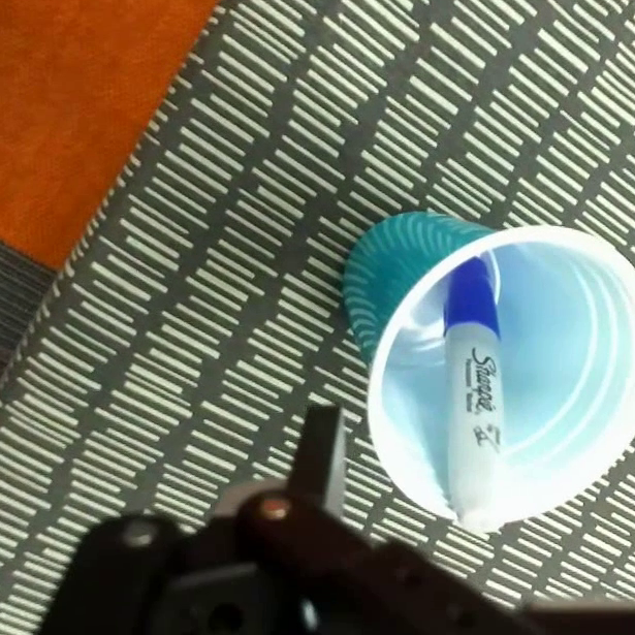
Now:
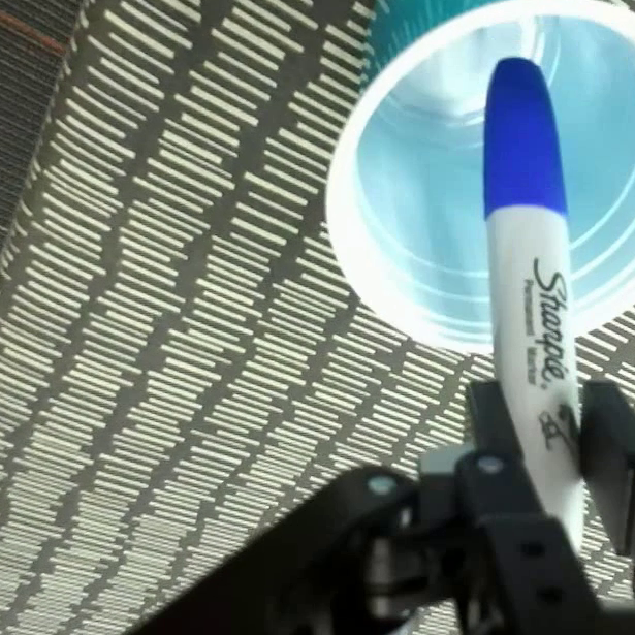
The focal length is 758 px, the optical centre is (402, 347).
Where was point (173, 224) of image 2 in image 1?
[127, 452]
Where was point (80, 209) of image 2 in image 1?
[35, 441]
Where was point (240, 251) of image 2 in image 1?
[190, 478]
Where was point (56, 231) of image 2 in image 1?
[5, 465]
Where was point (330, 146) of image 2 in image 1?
[283, 376]
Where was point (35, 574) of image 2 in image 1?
out of view
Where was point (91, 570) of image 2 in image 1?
out of view
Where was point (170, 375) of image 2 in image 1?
hidden
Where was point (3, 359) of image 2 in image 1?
out of view
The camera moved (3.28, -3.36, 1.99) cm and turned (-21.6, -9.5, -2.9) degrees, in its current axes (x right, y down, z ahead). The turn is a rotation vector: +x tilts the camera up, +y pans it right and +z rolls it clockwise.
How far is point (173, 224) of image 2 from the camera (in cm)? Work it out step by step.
Match in image 1: (127, 452)
Lens distortion: small
Corrected for the turn = (127, 452) rotated by (21.6, 9.5, 2.9) degrees = (262, 152)
Parallax in x = 262 - 173 = 89 px
Pixels from centre = 262 - 402 = -140 px
Depth = (focal length × move right - pixels from centre × move ahead) / parallax = (758 × 3.28 - (-140) × 1.99) / 89 = (2486.24 - (-278.6)) / 89 = 2764.84 / 89 = 31.1 cm
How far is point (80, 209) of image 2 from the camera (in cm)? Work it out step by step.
Match in image 1: (35, 441)
Lens distortion: small
Corrected for the turn = (35, 441) rotated by (21.6, 9.5, 2.9) degrees = (176, 138)
Parallax in x = 176 - 80 = 96 px
Pixels from centre = 176 - 402 = -226 px
Depth = (focal length × move right - pixels from centre × move ahead) / parallax = (758 × 3.28 - (-226) × 1.99) / 96 = (2486.24 - (-449.74)) / 96 = 2935.98 / 96 = 30.6 cm
